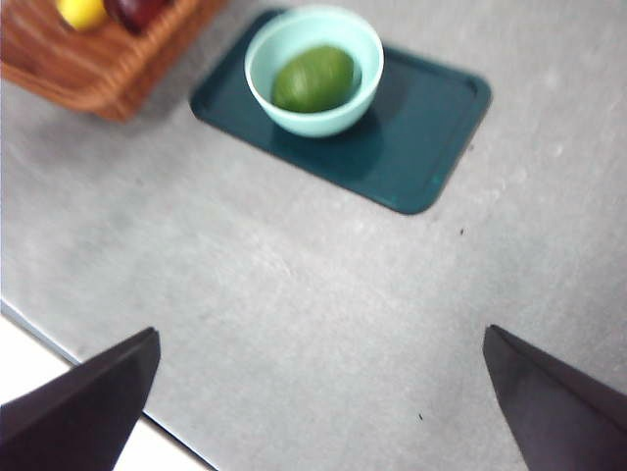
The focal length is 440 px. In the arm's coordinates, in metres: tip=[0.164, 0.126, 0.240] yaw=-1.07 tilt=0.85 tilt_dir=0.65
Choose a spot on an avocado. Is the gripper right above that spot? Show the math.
Avocado: at (313, 79)
Spot straight below the gripper: (367, 412)
Error right in the image ≈ -0.034 m
Error up in the image ≈ 0.261 m
Image right, in the arm's axes = (cos(yaw), sin(yaw)) = (cos(-1.07), sin(-1.07)) = (0.480, -0.877)
Image up, in the arm's axes = (-sin(yaw), cos(yaw)) = (0.877, 0.480)
Move = error right × image right + error up × image up = -0.034 × (0.480, -0.877) + 0.261 × (0.877, 0.480) = (0.213, 0.155) m
Target = tip + move = (0.164, 0.126) + (0.213, 0.155) = (0.377, 0.281) m
Length of the move = √(0.213² + 0.155²) = 0.263 m
Lined up (within 0.02 m)? 0.263 ≥ 0.02, so no
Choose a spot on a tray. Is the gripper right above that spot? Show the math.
Tray: at (431, 129)
Spot straight below the gripper: (367, 412)
Error right in the image ≈ 0.068 m
Error up in the image ≈ 0.245 m
Image right, in the arm's axes = (cos(yaw), sin(yaw)) = (cos(-1.07), sin(-1.07)) = (0.480, -0.877)
Image up, in the arm's axes = (-sin(yaw), cos(yaw)) = (0.877, 0.480)
Move = error right × image right + error up × image up = 0.068 × (0.480, -0.877) + 0.245 × (0.877, 0.480) = (0.248, 0.058) m
Target = tip + move = (0.164, 0.126) + (0.248, 0.058) = (0.412, 0.184) m
Length of the move = √(0.248² + 0.058²) = 0.255 m
Lined up (within 0.02 m)? 0.255 ≥ 0.02, so no
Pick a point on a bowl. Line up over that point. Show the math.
Bowl: at (263, 50)
Spot straight below the gripper: (367, 412)
Error right in the image ≈ -0.079 m
Error up in the image ≈ 0.294 m
Image right, in the arm's axes = (cos(yaw), sin(yaw)) = (cos(-1.07), sin(-1.07)) = (0.480, -0.877)
Image up, in the arm's axes = (-sin(yaw), cos(yaw)) = (0.877, 0.480)
Move = error right × image right + error up × image up = -0.079 × (0.480, -0.877) + 0.294 × (0.877, 0.480) = (0.220, 0.210) m
Target = tip + move = (0.164, 0.126) + (0.220, 0.210) = (0.384, 0.336) m
Length of the move = √(0.220² + 0.210²) = 0.304 m
Lined up before the move (within 0.02 m)? 0.304 ≥ 0.02, so no
